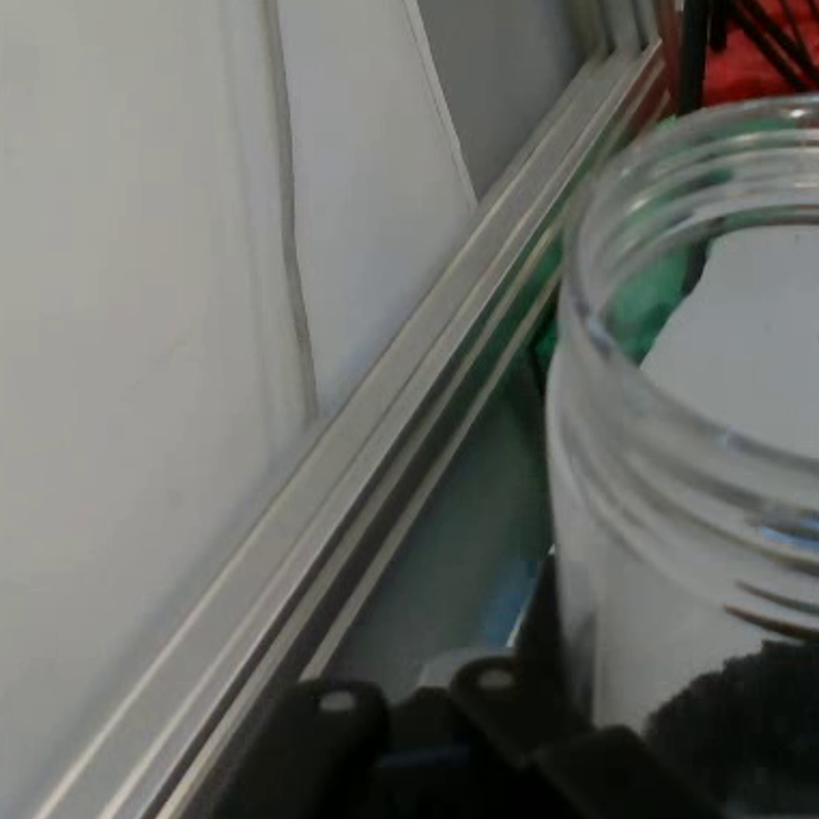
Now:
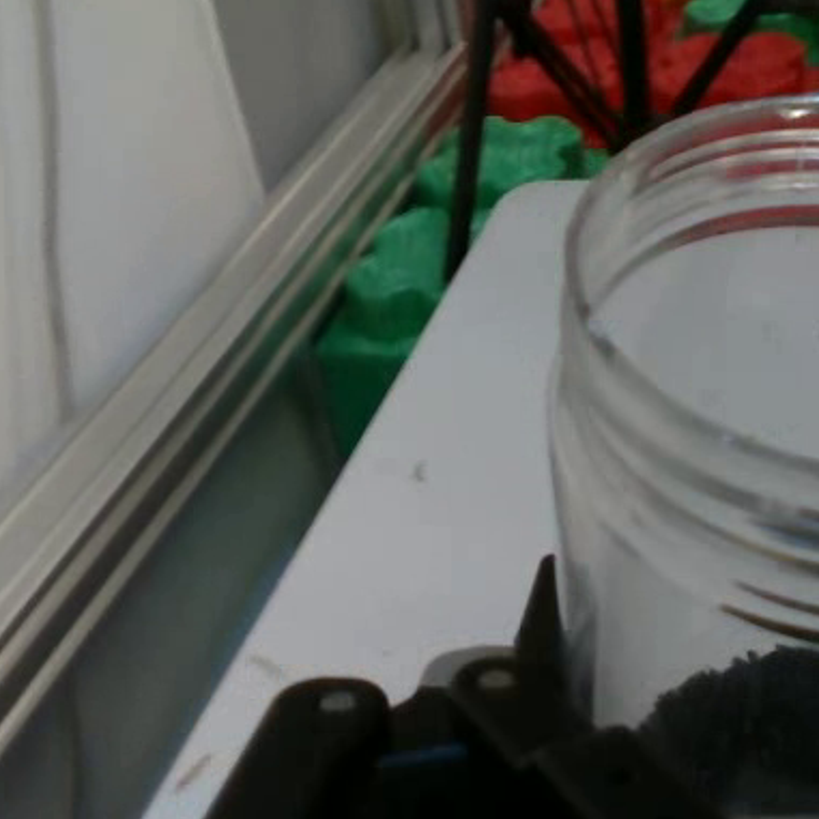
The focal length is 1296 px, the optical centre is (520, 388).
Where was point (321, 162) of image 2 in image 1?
[530, 165]
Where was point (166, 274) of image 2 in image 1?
[392, 279]
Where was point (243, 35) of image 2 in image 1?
[451, 44]
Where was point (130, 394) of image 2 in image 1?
[369, 393]
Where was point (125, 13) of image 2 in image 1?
[345, 25]
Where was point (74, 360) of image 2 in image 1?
[313, 364]
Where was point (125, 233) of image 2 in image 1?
[353, 239]
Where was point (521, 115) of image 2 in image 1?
[724, 106]
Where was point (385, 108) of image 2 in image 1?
[589, 109]
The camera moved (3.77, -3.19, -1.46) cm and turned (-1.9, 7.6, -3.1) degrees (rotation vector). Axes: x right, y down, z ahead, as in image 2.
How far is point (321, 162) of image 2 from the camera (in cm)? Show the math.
In image 1: (530, 165)
Lens distortion: small
Without the rotation = (530, 165) rotated by (1.9, -7.6, 3.1) degrees = (370, 115)
Parallax in x = 370 - 321 = 49 px
Pixels from centre = 370 - 520 = -150 px
Depth = (focal length · move right - pixels from centre · move ahead) / parallax = (1296 · 3.77 - (-150) · (-1.46)) / 49 = (4885.92 - 219) / 49 = 4666.92 / 49 = 95.2 cm
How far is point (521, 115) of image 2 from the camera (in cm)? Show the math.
In image 1: (724, 106)
Lens distortion: small
Without the rotation = (724, 106) rotated by (1.9, -7.6, 3.1) degrees = (567, 71)
Parallax in x = 567 - 521 = 46 px
Pixels from centre = 567 - 520 = 47 px
Depth = (focal length · move right - pixels from centre · move ahead) / parallax = (1296 · 3.77 - 47 · (-1.46)) / 46 = (4885.92 - (-68.62)) / 46 = 4954.54 / 46 = 107.7 cm
